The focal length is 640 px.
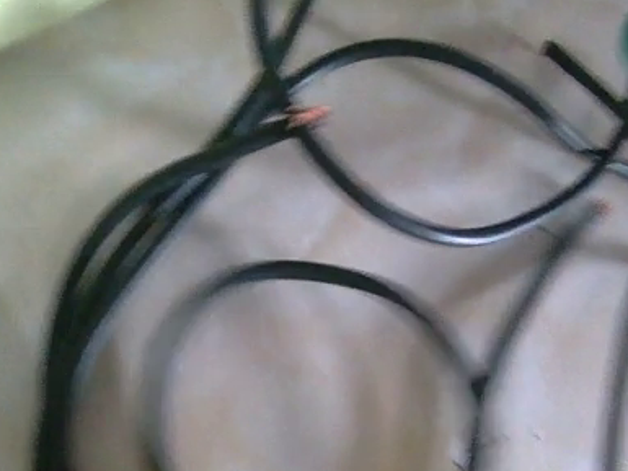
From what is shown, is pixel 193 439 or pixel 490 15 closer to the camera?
pixel 193 439

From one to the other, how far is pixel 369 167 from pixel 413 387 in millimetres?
42

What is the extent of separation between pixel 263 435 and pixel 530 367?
0.054 meters

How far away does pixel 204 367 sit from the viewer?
4.00 inches

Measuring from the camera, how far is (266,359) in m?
0.105

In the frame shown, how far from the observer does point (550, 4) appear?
0.155 m

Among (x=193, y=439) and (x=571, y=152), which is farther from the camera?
(x=571, y=152)

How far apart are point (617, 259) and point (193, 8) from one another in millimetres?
99

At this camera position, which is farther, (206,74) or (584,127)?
(584,127)

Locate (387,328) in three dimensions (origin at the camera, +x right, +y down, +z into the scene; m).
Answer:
(0.013, 0.017, 0.114)

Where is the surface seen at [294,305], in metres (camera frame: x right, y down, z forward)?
(-0.003, 0.012, 0.110)

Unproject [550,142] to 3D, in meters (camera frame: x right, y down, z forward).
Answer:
(0.050, -0.020, 0.141)

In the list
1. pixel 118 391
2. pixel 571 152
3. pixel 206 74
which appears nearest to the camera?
pixel 118 391

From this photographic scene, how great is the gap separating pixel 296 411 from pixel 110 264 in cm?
3.8

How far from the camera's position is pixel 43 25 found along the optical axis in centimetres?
10.8

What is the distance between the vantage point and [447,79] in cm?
13.7

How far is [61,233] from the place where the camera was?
10.1 cm

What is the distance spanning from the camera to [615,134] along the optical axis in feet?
0.479

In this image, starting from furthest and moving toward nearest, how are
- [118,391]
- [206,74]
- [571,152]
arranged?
1. [571,152]
2. [206,74]
3. [118,391]

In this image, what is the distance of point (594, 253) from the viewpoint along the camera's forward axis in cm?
13.5

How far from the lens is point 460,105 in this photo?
0.136 metres

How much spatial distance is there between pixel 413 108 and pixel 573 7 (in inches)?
2.16

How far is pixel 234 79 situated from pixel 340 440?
0.222 feet
